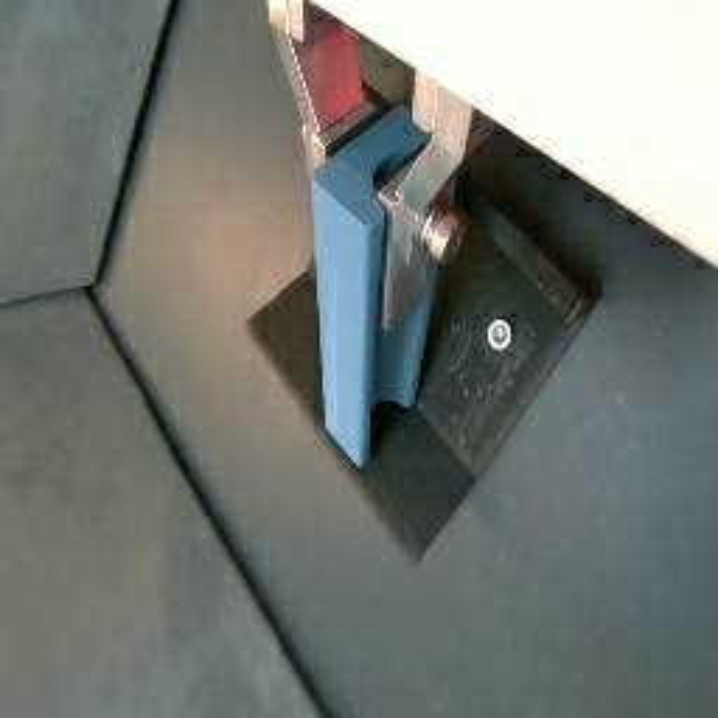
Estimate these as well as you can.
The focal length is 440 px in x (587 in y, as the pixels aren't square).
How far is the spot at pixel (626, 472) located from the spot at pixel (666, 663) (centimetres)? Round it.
Roughly 6 centimetres in a straight line.
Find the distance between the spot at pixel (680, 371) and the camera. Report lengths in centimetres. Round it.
Roughly 16 centimetres from the viewpoint.
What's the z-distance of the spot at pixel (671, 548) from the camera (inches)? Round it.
Somewhere near 6 inches.
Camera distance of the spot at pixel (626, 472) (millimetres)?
It's roughly 169 millimetres from the lens.
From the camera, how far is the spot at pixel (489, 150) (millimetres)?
188 millimetres or so.
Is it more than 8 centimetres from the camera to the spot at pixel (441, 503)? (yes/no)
yes
